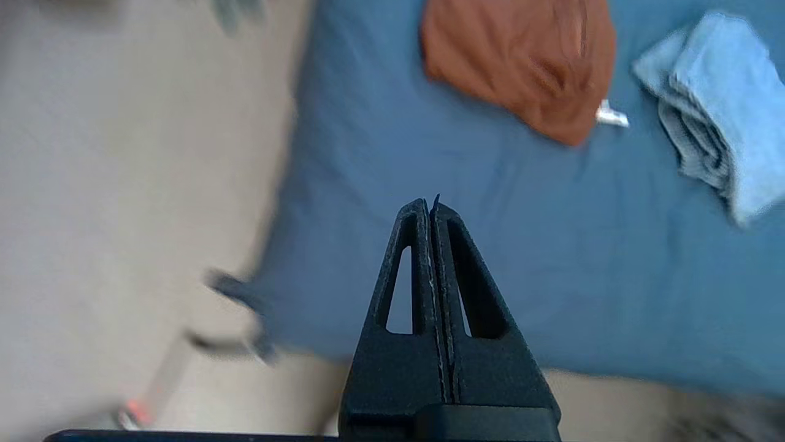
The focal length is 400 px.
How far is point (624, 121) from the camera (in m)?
0.577
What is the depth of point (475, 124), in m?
0.516
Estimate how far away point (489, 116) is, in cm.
52.2
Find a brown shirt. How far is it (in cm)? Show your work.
Location: (521, 61)
Endpoints: (425, 73), (612, 73)
Size in pixels = 612 - 425 = 187 px
Real size ≈ 24.8 cm
Depth = focal length · real size / size in pixels = 400 · 24.8 / 187 = 53.0 cm
